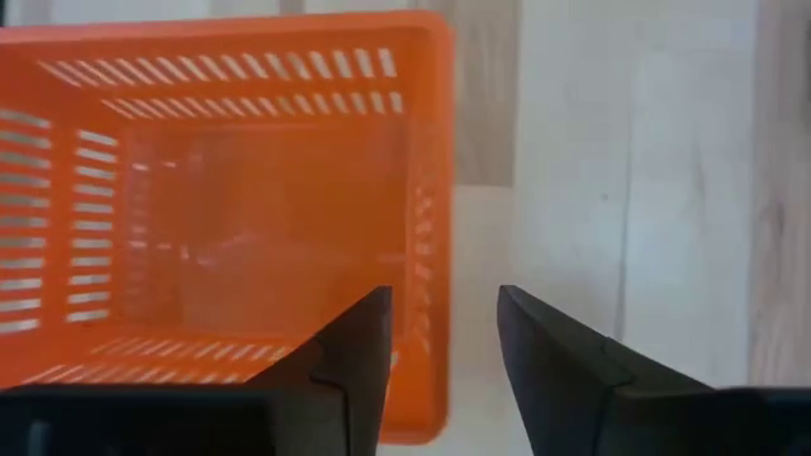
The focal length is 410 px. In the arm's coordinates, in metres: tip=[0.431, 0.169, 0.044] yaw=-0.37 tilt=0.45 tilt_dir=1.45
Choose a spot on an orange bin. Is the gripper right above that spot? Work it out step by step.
Orange bin: at (226, 147)
Going straight down, the gripper lands at: (445, 300)
Error right in the picture ≈ -0.094 m
Error up in the picture ≈ 0.058 m
Picture right, in the arm's axes = (cos(yaw), sin(yaw)) = (cos(-0.37), sin(-0.37)) = (0.932, -0.362)
Picture up, in the arm's axes = (-sin(yaw), cos(yaw)) = (0.362, 0.932)
Move = error right · picture right + error up · picture up = -0.094 · (0.932, -0.362) + 0.058 · (0.362, 0.932) = (-0.067, 0.088) m
Target = tip + move = (0.431, 0.169) + (-0.067, 0.088) = (0.364, 0.257) m
Distance to move = √((-0.067)² + 0.088²) = 0.111 m
Lined up (within 0.02 m)? 0.111 ≥ 0.02, so no
